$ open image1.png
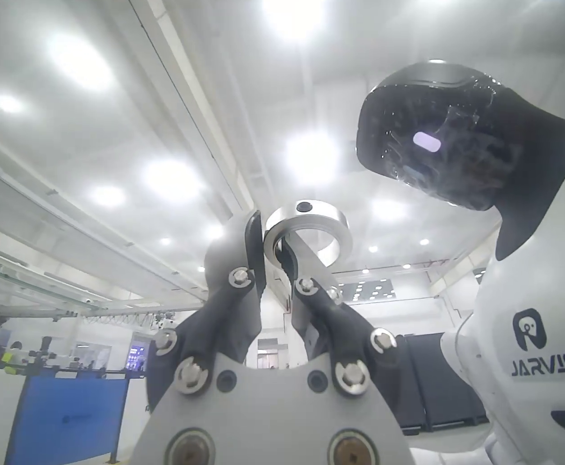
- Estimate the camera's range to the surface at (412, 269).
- Relative to the camera, the surface at (412, 269) sits at a depth of 7.38 m.
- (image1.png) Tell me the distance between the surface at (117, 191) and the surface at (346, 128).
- The real-world distance between the surface at (117, 191) and the surface at (346, 128) is approximately 4.63 m.
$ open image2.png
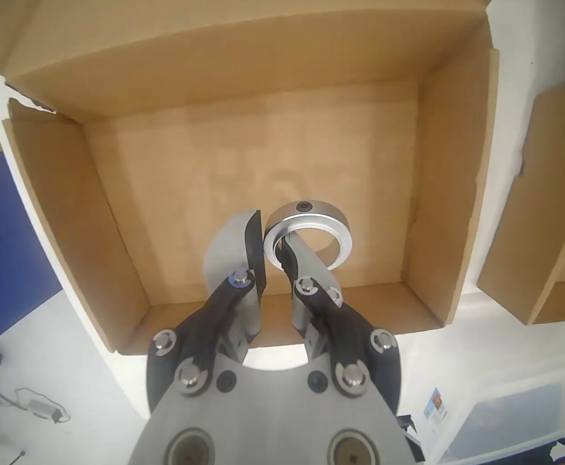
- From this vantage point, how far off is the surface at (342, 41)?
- The distance from the camera to the surface at (342, 41) is 0.13 m.
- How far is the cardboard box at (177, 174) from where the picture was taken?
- By my estimate, the cardboard box at (177, 174) is 0.20 m from the camera.
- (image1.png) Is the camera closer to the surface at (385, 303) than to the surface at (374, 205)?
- no
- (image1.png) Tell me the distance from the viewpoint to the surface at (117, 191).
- The estimated depth of the surface at (117, 191) from the camera is 3.93 m.
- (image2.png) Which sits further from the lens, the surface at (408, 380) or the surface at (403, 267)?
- Of the pair the surface at (403, 267) and the surface at (408, 380), the one farther out is the surface at (408, 380).
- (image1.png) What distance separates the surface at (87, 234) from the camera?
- The surface at (87, 234) sits 4.00 m from the camera.
